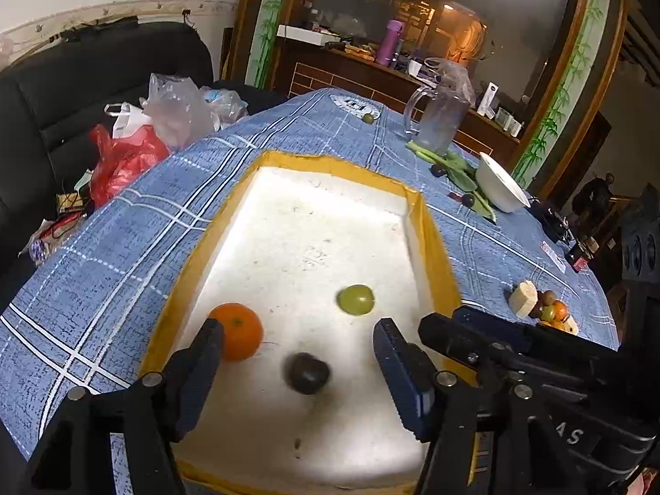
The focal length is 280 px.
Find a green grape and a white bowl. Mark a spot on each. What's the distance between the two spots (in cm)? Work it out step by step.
Green grape: pixel (355, 300), depth ≈ 20.6 cm
White bowl: pixel (496, 184), depth ≈ 41.0 cm
Gap across the image ≈ 35.7 cm
Depth gap = 41.0 - 20.6 = 20.4 cm
Straight-line distance = √(gap across the image² + depth gap²) = √(35.7² + 20.4²) = 41.1 cm
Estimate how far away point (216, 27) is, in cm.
116.6
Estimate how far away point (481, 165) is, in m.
0.443
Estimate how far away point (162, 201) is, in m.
0.233
